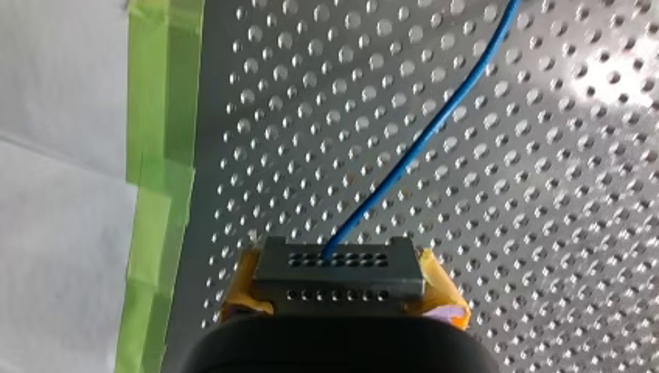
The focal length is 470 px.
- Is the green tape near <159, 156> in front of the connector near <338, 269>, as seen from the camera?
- no
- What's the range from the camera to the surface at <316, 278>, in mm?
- Its depth is about 115 mm.
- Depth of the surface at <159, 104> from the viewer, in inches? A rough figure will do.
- I'd say 13 in.
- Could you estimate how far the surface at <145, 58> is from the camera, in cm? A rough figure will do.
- Its depth is about 32 cm.
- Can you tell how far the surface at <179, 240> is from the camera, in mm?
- It's roughly 363 mm from the lens.
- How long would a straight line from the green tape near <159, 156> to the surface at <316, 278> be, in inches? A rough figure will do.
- It's about 10 in.
